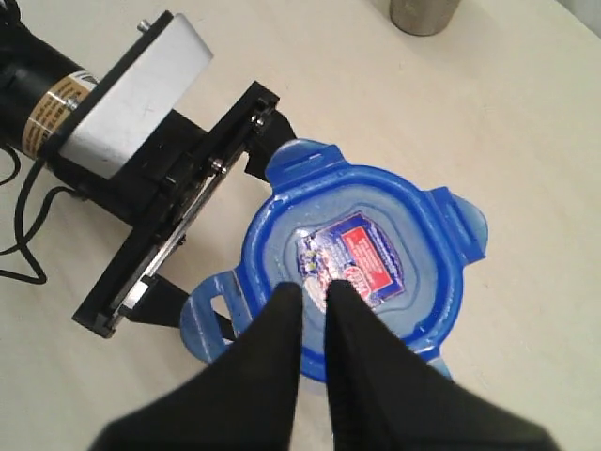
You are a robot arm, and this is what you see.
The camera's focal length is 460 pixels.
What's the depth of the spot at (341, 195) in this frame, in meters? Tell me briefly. The spot at (341, 195) appears at a camera distance of 0.20 meters.
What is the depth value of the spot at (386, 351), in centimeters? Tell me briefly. The range from the camera to the spot at (386, 351) is 8 centimeters.
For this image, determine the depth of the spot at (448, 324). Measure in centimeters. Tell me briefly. From the viewpoint of this photo, the spot at (448, 324) is 18 centimeters away.
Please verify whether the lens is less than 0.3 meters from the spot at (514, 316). No
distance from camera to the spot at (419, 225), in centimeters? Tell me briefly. The spot at (419, 225) appears at a camera distance of 19 centimeters.
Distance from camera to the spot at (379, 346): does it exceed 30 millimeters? Yes
